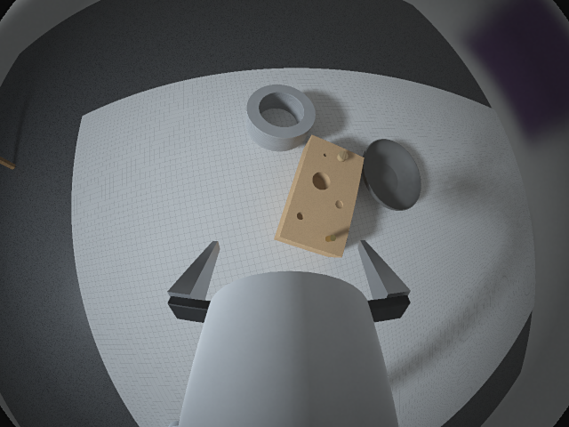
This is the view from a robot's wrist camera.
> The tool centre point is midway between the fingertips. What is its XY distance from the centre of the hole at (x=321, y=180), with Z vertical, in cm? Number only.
12.3
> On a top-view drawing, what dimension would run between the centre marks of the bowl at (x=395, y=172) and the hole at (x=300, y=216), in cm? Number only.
21.0
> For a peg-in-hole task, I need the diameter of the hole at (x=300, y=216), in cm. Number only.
1.1
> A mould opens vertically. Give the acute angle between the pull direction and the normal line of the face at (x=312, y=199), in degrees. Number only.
0
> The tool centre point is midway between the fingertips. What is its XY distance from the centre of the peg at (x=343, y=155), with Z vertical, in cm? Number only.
17.9
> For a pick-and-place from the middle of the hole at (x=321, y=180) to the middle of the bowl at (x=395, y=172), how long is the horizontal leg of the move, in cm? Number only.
16.2
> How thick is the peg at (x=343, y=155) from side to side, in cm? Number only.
1.6
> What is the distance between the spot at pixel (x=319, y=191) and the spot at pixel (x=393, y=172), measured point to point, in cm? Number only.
20.5
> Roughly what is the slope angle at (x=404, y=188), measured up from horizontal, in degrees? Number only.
27
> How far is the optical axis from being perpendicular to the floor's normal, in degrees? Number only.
75
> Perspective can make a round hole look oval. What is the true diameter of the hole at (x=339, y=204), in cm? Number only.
1.3
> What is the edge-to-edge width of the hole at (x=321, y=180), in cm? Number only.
2.8
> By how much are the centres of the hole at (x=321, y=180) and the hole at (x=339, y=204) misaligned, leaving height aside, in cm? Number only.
4.3
